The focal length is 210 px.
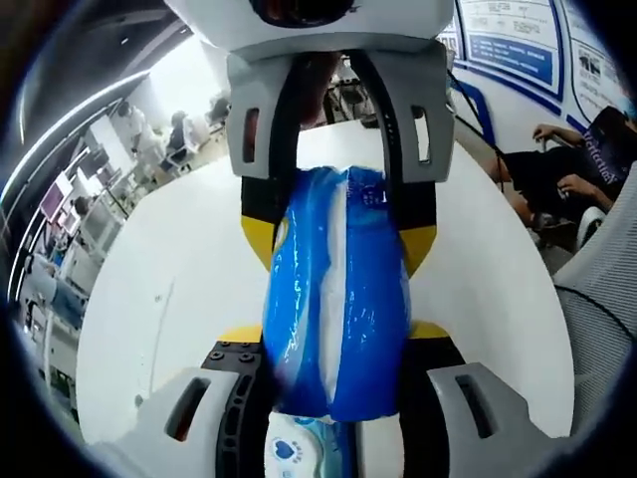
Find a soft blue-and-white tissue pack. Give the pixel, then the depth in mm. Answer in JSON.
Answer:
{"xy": [338, 298], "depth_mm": 80}

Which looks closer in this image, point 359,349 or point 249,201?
point 359,349

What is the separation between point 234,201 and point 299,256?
34.8 cm

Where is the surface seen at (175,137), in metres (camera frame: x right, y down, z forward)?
(-2.051, -1.262, 2.100)

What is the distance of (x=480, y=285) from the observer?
17.7cm

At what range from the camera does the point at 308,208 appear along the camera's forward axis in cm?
10.3

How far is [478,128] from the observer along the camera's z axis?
1562mm

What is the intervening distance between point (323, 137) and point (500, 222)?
41.3cm

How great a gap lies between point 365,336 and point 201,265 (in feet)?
1.030

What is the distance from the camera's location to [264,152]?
3.54 inches

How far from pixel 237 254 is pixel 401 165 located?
27.3 cm

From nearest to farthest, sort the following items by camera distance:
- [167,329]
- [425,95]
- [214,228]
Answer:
1. [425,95]
2. [167,329]
3. [214,228]

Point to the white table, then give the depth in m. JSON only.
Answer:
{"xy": [169, 298], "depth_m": 0.267}

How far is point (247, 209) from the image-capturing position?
0.349ft

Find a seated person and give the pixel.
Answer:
(567, 175)

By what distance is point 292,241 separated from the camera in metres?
0.097

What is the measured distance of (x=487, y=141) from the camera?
56.78 inches

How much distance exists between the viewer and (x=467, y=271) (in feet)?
0.630

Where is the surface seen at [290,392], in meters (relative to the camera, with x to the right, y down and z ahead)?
(-0.015, 0.064, 0.064)
